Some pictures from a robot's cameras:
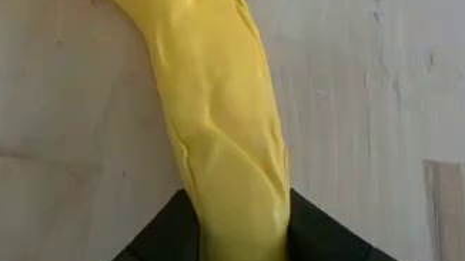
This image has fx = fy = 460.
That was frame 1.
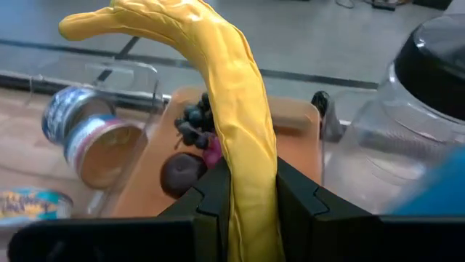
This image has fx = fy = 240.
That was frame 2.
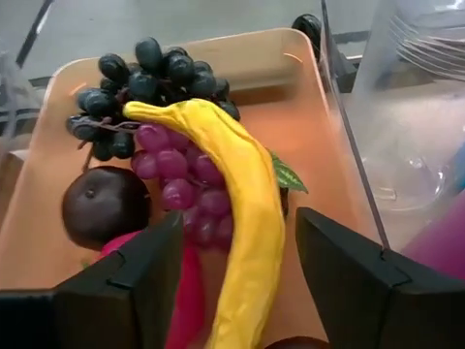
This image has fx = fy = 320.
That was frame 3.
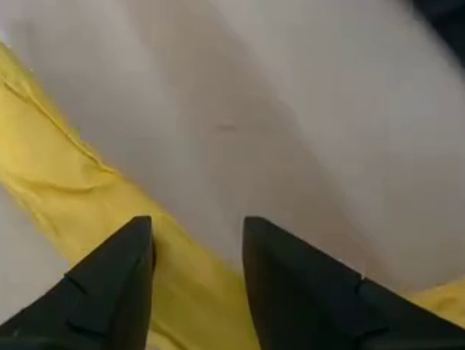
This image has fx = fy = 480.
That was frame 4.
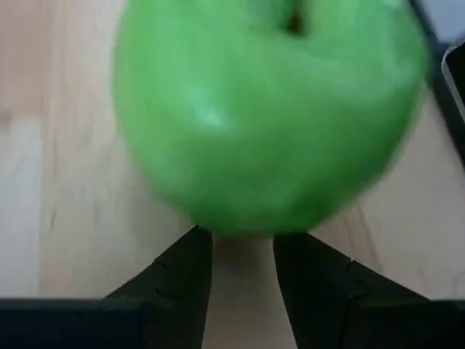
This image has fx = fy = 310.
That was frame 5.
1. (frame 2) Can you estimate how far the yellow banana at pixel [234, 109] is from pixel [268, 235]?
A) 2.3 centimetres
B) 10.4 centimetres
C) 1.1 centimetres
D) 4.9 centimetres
D) 4.9 centimetres
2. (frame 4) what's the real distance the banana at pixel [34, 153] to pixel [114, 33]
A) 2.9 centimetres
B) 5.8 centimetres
B) 5.8 centimetres
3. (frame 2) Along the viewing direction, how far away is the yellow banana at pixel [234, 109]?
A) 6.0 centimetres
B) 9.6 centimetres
B) 9.6 centimetres
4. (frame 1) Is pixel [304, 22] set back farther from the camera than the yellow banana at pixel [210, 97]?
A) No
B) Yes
B) Yes
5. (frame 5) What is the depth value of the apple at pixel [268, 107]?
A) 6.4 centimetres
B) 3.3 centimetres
A) 6.4 centimetres
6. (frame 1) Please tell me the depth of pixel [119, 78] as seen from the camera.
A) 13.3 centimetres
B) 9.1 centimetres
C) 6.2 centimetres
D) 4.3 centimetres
A) 13.3 centimetres
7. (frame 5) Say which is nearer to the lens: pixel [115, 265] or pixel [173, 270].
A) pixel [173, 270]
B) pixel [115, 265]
A) pixel [173, 270]
